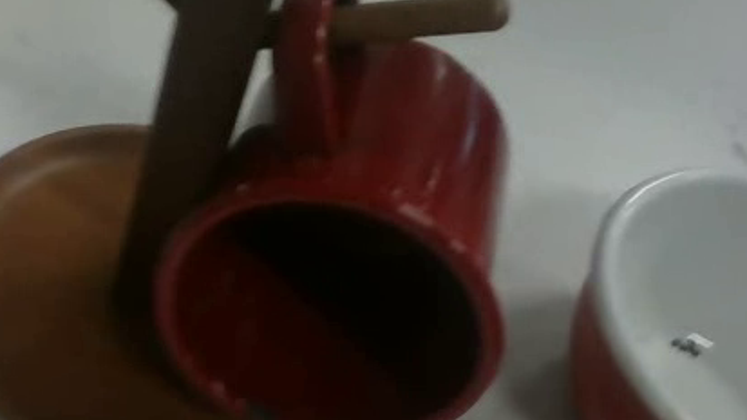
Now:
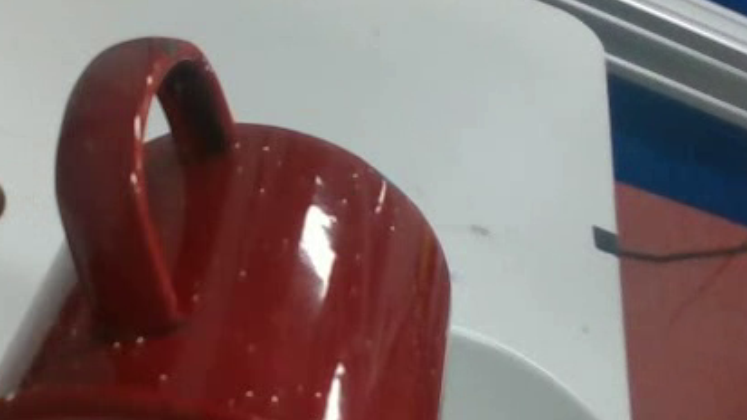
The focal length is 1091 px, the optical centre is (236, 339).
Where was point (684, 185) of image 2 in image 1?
out of view
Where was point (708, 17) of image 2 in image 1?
out of view
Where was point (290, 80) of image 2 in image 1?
out of view
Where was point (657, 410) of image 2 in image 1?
out of view
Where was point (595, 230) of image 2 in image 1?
out of view
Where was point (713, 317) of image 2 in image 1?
out of view
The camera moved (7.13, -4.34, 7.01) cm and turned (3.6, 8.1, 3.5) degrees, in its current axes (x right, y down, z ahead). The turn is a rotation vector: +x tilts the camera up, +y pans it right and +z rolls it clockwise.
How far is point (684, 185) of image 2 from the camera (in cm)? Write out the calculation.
In image 1: out of view, so can't triangulate
Depth by eye ≈ 108.0 cm
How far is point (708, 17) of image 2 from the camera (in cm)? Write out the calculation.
In image 1: out of view, so can't triangulate
Depth by eye ≈ 91.3 cm
